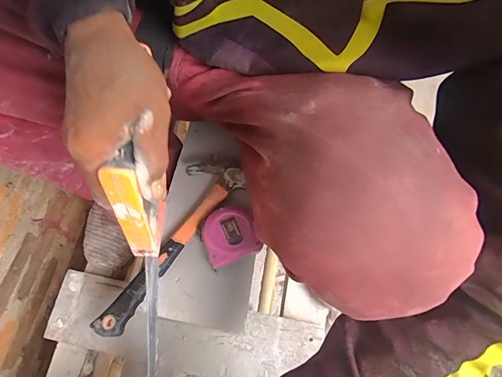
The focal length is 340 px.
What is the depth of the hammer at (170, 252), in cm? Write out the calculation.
Edge pixels: (233, 184), (100, 335)
Real span across the view ≈ 27.9 cm
Span in the image = sqrt((233 - 100)^2 + (335 - 184)^2) = 201 px
Distance from the camera = focal length * real span / span in the image = 340 * 27.9 / 201 = 47.2 cm
